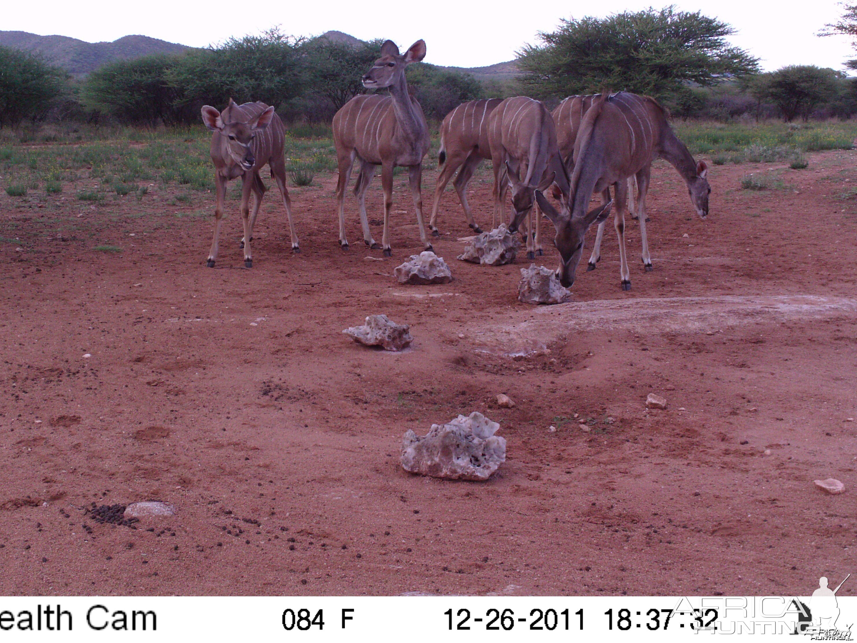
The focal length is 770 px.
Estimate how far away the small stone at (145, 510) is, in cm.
359.0
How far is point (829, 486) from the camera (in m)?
3.773
